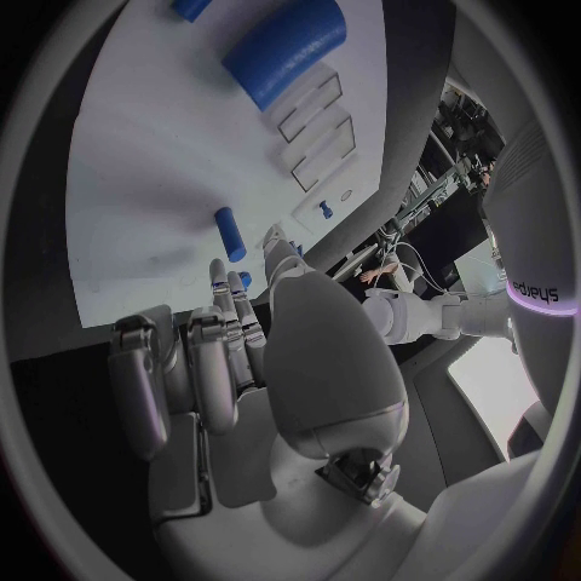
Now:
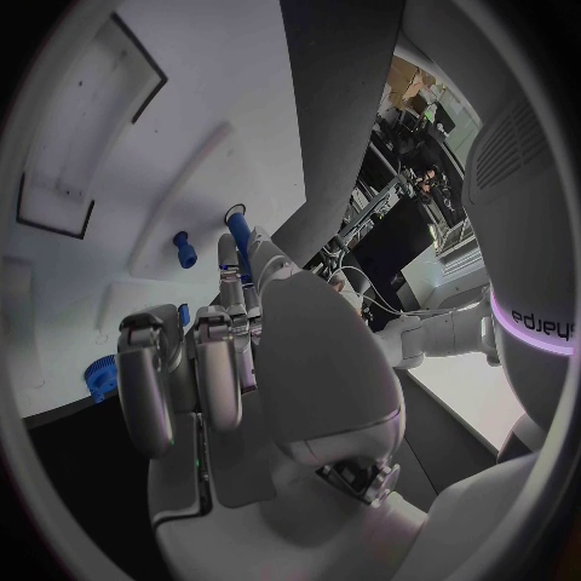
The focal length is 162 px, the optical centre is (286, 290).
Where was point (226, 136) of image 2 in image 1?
[354, 158]
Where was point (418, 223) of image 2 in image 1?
[472, 217]
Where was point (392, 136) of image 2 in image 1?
[452, 120]
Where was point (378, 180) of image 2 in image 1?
[436, 167]
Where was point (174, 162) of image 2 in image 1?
[333, 168]
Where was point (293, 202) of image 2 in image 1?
[371, 190]
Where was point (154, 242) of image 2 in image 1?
[310, 202]
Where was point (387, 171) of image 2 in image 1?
[446, 159]
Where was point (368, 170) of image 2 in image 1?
[428, 156]
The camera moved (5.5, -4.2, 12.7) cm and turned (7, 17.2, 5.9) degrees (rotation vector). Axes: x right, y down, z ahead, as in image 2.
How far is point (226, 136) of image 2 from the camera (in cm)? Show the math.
Match in image 1: (354, 158)
Lens distortion: too large to triangulate
Depth ≈ 8.1 cm
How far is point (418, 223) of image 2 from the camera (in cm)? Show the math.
Match in image 1: (472, 217)
Lens distortion: too large to triangulate
Depth ≈ 94.6 cm
